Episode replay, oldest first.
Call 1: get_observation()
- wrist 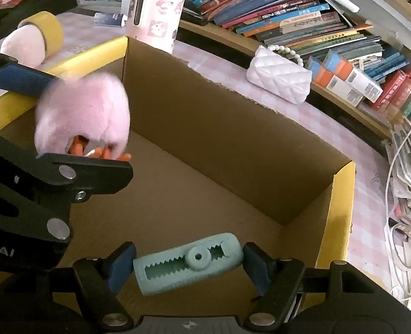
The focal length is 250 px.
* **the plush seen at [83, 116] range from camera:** 10.4 centimeters
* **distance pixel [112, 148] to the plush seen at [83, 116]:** 2.5 centimeters
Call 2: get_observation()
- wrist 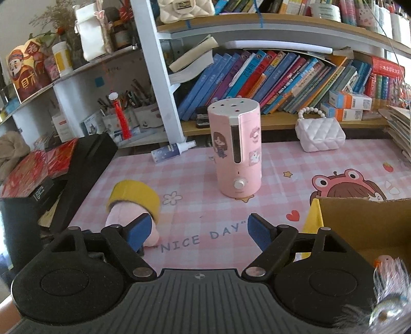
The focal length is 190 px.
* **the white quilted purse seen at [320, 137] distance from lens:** 38.2 centimeters
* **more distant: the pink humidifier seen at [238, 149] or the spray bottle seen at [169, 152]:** the spray bottle
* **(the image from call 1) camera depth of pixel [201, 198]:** 26.2 centimeters
